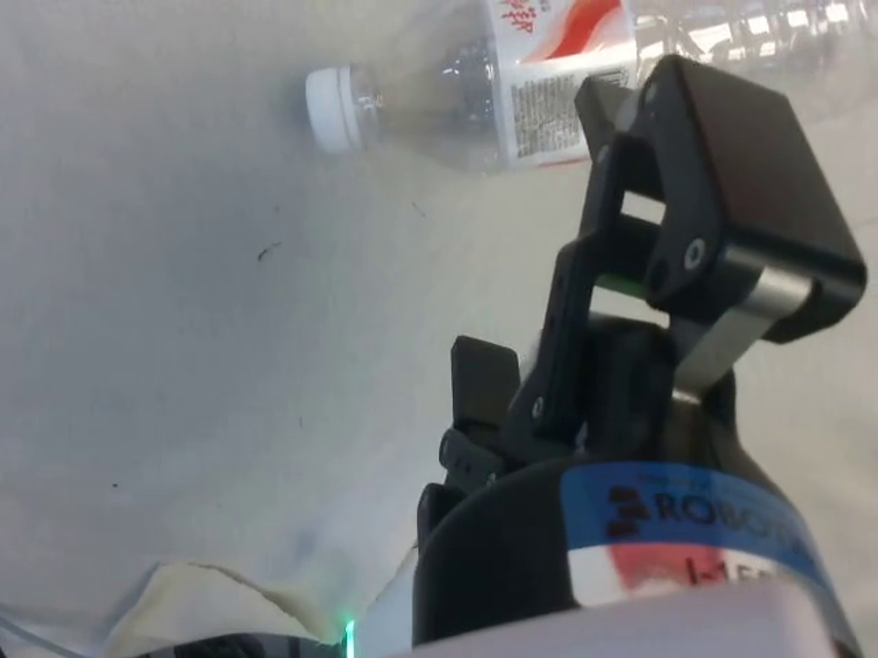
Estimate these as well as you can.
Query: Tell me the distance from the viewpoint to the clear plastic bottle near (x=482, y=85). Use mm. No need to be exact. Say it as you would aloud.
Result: Three hundred eight millimetres
